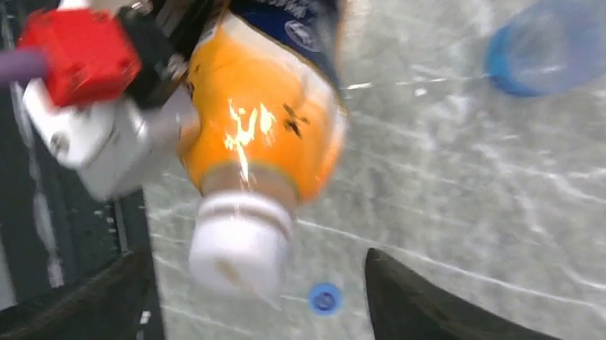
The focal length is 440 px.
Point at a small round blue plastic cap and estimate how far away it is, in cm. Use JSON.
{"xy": [324, 296], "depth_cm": 42.6}
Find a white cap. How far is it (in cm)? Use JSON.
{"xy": [240, 251], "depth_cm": 12.4}
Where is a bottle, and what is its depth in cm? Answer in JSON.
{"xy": [562, 43], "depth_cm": 26.3}
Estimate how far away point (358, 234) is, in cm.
41.2
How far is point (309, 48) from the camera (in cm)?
15.3
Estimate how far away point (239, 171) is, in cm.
13.2
